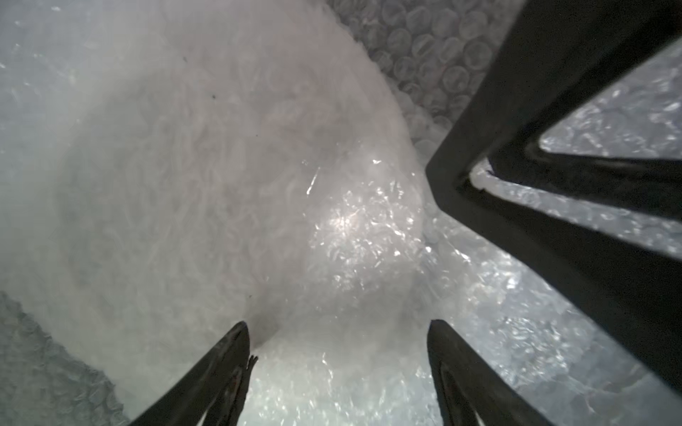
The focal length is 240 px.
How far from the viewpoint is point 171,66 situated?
11.1 centimetres

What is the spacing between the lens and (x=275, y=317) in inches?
4.80

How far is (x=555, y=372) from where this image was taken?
0.110 metres

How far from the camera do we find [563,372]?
110 mm

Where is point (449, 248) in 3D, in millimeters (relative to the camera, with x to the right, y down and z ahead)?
(49, 17, 107)

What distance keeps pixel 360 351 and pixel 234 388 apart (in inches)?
2.34

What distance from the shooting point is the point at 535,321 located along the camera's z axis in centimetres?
10.8

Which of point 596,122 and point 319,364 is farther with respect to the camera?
point 319,364

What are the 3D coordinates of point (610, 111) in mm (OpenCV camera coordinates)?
(107, -36, 94)

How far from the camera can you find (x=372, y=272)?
0.113 metres

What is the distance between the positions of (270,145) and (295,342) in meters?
0.093

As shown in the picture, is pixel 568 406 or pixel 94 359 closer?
pixel 568 406

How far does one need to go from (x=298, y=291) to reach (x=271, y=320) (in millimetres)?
21

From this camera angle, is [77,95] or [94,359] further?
[94,359]

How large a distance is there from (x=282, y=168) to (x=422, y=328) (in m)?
0.097

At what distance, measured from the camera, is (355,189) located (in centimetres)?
10.9

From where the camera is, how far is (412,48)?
99 millimetres

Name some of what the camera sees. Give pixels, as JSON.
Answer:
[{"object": "dinner plate", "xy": [221, 166]}]
